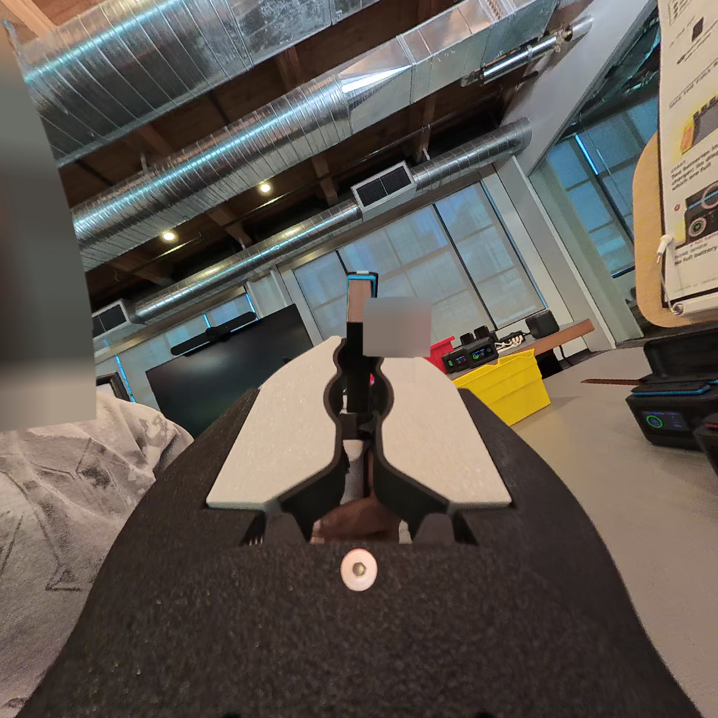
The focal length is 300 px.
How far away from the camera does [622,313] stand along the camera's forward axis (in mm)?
3642

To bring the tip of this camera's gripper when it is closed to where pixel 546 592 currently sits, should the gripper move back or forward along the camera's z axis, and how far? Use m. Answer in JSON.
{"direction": "back", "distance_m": 0.097}

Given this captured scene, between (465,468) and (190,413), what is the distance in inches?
134.83

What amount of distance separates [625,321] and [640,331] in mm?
174

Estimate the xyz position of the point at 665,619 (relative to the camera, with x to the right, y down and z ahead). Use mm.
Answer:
(154, 131, 151)

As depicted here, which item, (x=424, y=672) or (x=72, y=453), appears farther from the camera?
(x=72, y=453)

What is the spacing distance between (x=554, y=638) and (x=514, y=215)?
4.998 metres

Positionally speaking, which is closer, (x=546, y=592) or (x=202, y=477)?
(x=546, y=592)

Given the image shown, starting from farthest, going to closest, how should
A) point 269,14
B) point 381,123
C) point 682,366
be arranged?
point 381,123
point 269,14
point 682,366

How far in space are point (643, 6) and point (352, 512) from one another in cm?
375.6

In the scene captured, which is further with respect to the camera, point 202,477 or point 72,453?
point 72,453

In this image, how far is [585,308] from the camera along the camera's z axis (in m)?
3.753

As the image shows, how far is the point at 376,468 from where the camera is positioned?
0.076m

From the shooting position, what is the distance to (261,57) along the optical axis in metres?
1.755

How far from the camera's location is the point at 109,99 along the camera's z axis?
166.9 cm

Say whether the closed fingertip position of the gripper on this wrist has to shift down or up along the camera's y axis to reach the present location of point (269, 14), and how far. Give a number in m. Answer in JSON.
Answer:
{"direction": "up", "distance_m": 1.812}

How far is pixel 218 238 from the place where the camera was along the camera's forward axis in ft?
12.602

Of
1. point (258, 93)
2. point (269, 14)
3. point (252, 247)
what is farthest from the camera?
point (252, 247)

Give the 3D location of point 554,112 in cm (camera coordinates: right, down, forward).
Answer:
(200.7, -253.3, 309.4)

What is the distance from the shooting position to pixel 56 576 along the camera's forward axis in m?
0.217

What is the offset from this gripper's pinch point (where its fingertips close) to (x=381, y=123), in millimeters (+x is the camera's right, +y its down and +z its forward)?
(237, -2494, 3064)

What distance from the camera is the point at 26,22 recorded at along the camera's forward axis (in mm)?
1561

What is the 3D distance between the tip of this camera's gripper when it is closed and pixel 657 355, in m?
0.346

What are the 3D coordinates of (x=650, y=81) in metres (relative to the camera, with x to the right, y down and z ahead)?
(3.401, -3.239, 3.519)

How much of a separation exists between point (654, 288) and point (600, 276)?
14.232 feet

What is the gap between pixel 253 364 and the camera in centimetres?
298.6

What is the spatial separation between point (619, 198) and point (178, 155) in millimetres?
5156
